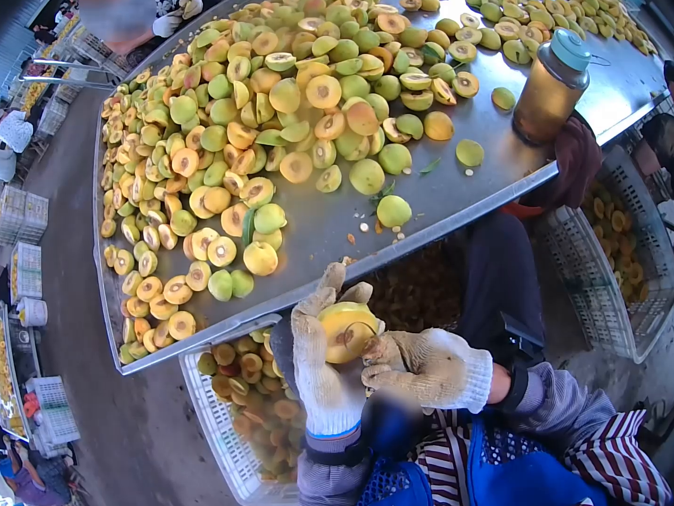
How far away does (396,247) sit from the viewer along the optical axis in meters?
0.429

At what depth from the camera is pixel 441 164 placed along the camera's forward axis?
19.14 inches

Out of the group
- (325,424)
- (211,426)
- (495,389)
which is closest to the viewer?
(495,389)

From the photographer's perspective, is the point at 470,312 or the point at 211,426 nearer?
the point at 470,312

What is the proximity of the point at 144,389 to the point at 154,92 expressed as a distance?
125.6 cm

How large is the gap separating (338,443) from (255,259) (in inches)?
13.22

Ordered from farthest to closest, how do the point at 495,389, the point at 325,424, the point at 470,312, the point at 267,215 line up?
the point at 267,215
the point at 470,312
the point at 325,424
the point at 495,389

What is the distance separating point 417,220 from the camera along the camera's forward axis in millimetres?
480

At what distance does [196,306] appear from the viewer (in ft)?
1.862

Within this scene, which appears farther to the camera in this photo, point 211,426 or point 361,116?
point 211,426

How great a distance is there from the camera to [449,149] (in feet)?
1.597

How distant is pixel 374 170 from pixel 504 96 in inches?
13.30

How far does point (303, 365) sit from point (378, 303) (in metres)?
0.536

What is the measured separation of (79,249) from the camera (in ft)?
4.310

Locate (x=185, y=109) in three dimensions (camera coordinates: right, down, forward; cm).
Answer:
(-31.3, -31.0, 49.4)

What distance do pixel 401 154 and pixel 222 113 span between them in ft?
1.193

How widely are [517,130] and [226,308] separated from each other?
68.6 cm

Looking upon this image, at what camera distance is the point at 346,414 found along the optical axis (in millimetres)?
248

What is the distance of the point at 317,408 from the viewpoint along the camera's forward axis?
0.772 ft

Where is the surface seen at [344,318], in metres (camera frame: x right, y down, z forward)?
(0.007, 0.056, 0.242)

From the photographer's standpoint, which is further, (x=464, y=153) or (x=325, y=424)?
(x=464, y=153)

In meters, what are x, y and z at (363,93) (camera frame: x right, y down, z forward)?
(0.055, -0.289, 0.465)

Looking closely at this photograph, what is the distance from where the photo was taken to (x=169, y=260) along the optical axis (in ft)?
2.051
